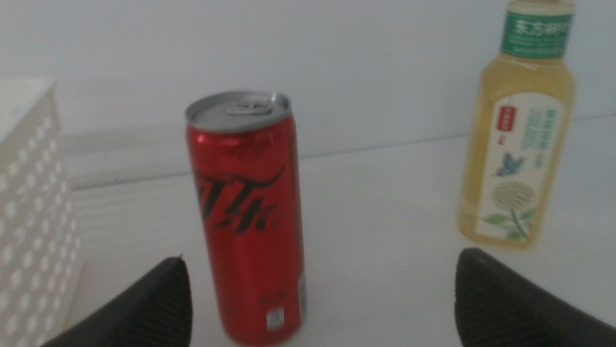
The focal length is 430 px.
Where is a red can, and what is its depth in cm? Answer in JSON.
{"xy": [248, 217], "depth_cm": 21.3}
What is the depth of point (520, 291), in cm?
9.0
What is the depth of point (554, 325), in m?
0.077
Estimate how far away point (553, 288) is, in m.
0.316
